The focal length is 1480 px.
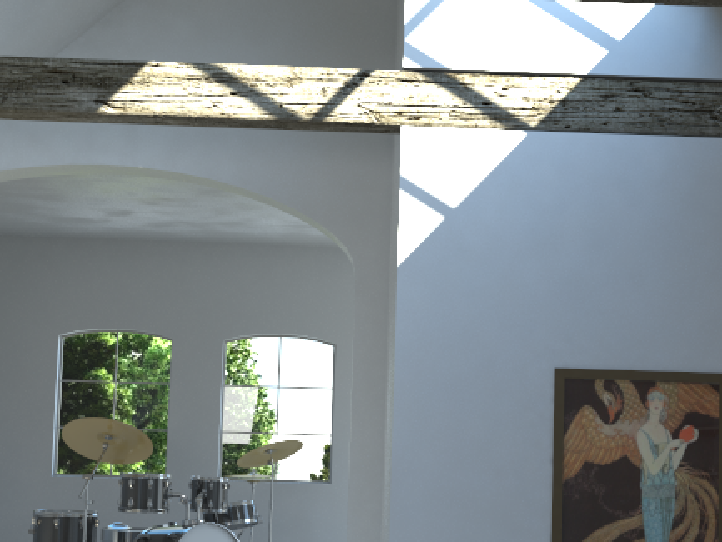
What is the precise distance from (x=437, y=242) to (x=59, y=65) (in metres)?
1.76

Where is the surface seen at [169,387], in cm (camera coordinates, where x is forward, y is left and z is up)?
(1262, 163, -100)

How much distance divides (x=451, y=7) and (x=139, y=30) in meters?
1.98

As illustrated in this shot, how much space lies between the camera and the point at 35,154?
7.52 m

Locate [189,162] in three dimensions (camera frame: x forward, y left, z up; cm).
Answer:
(753, 87, 55)

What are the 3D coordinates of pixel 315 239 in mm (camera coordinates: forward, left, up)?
(12242, 370, 260)

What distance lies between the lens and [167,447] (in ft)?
40.9

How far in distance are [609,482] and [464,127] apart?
161 centimetres

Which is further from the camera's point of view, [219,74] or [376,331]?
[376,331]

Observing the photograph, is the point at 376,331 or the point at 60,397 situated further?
the point at 60,397

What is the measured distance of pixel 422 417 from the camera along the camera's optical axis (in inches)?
241

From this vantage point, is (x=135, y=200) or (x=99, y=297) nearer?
(x=135, y=200)

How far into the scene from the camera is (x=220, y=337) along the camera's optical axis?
12587 millimetres

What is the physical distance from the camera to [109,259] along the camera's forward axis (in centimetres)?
1266

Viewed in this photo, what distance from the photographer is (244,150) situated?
7.54 m

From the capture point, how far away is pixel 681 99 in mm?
6307

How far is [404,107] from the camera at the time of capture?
6.29 metres

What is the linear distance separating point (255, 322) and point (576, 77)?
6666 mm

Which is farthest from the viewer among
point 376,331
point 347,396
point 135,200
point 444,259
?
point 347,396

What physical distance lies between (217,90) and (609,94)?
1667 mm

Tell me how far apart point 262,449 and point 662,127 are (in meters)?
5.13

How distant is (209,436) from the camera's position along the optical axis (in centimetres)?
1248

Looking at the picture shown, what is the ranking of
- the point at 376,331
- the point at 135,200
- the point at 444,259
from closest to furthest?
the point at 444,259 < the point at 376,331 < the point at 135,200
